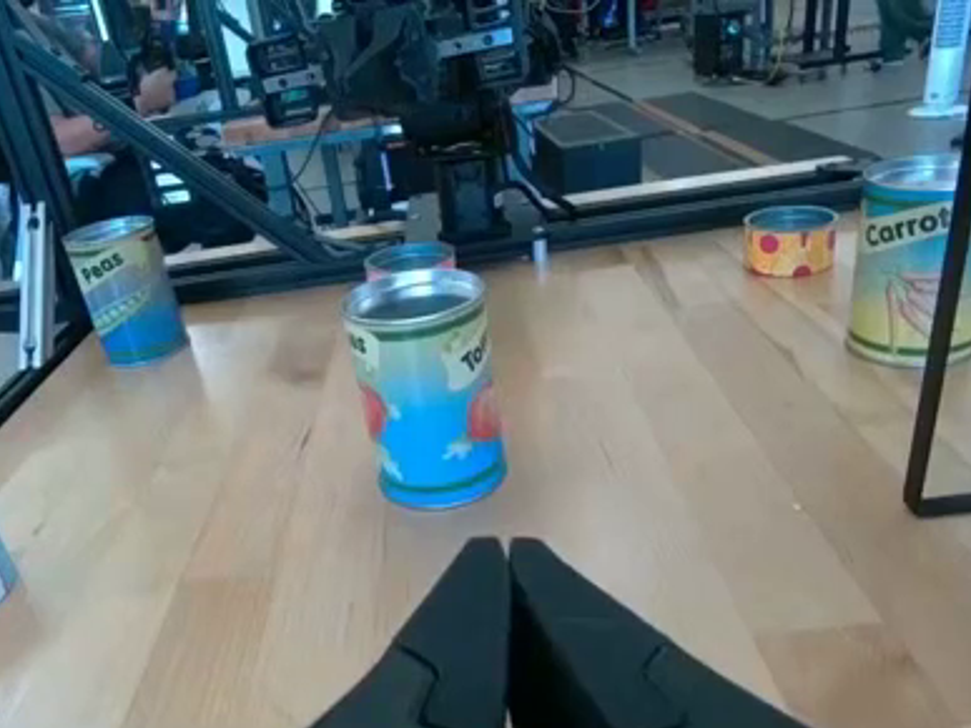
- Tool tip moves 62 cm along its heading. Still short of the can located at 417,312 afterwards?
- No
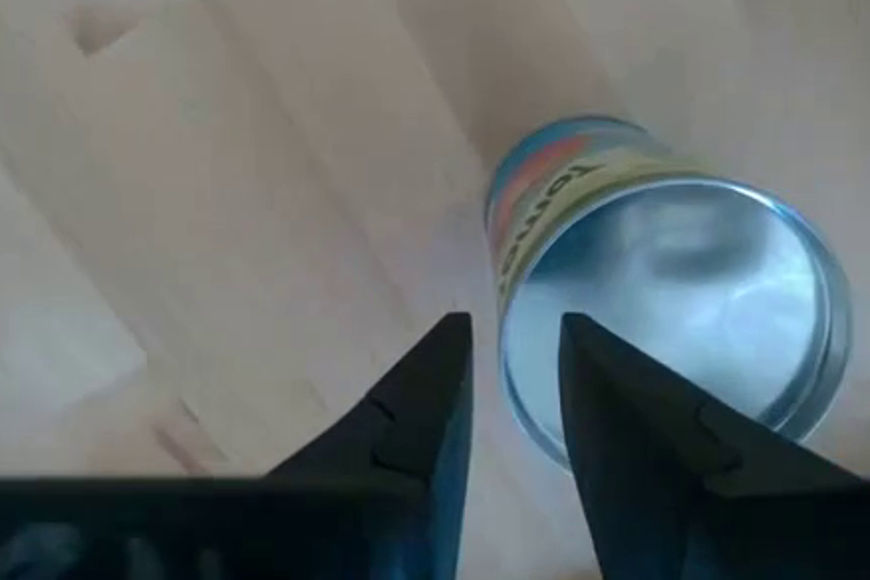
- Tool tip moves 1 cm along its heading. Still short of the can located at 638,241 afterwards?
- Yes
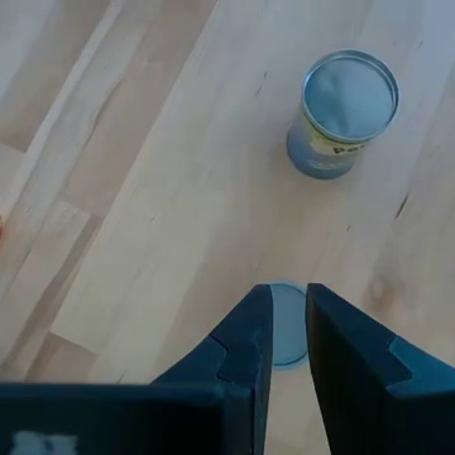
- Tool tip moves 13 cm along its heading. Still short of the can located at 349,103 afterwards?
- Yes
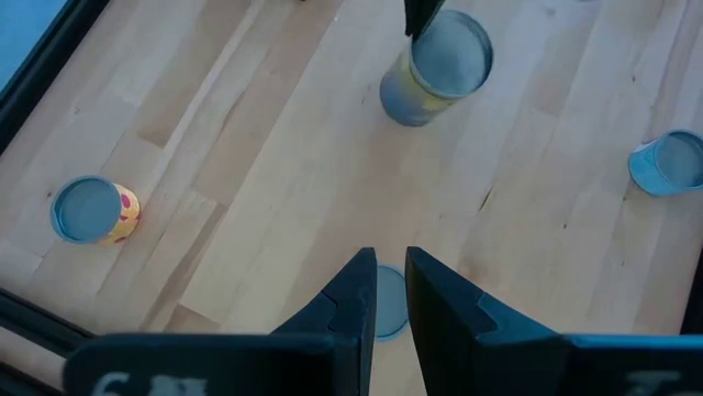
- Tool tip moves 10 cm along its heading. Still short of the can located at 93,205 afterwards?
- Yes
